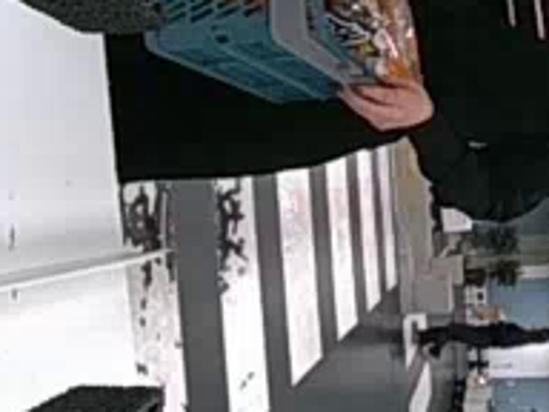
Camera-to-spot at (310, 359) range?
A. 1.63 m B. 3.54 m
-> B. 3.54 m
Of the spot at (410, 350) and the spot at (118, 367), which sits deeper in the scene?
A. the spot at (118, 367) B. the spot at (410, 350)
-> B. the spot at (410, 350)
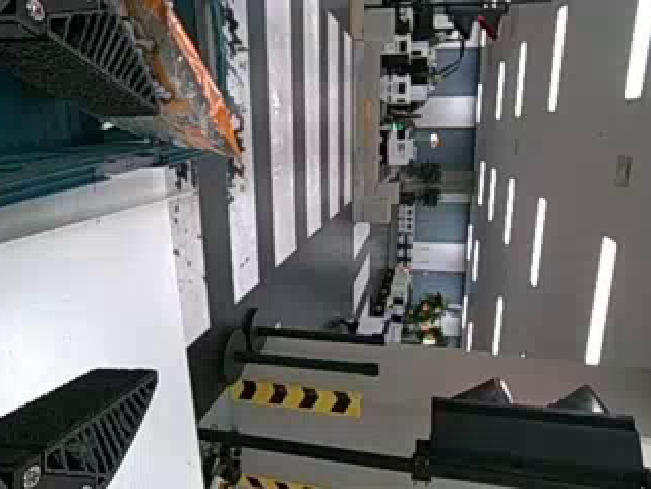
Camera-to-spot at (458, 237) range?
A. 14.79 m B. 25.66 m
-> A. 14.79 m
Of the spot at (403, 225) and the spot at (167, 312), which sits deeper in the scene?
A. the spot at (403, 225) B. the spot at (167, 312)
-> A. the spot at (403, 225)
